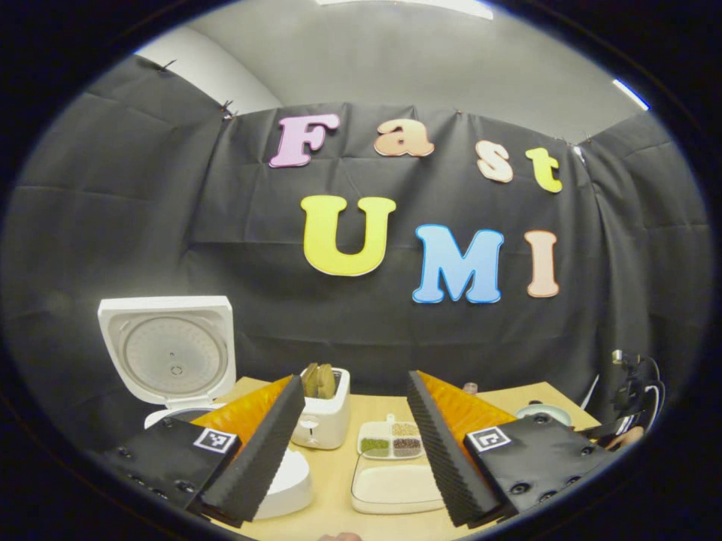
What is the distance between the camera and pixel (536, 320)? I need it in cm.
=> Around 78.0 centimeters
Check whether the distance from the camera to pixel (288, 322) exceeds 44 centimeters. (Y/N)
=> Y
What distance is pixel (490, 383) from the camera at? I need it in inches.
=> Around 31.3 inches
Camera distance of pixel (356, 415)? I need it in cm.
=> Around 61.6 centimeters
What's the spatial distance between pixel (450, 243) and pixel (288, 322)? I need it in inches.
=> Around 27.1 inches
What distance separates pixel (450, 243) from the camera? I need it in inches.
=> Around 32.7 inches
